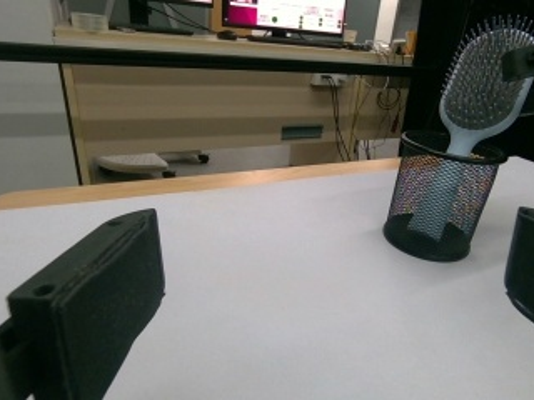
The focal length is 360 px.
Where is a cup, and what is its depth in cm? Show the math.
Pixel: (444, 180)
Endpoints: (395, 185), (480, 209)
Apparent size = sqrt((480 - 395)**2 + (209 - 185)**2) = 88 px
Physical size ~ 7.4 cm
Depth = focal length * physical size / apparent size = 360 * 7.4 / 88 = 30.3 cm
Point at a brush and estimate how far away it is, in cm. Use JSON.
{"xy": [481, 102], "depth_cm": 33.0}
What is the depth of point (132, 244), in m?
0.08
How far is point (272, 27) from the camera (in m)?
1.70
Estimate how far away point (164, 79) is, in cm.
129.7
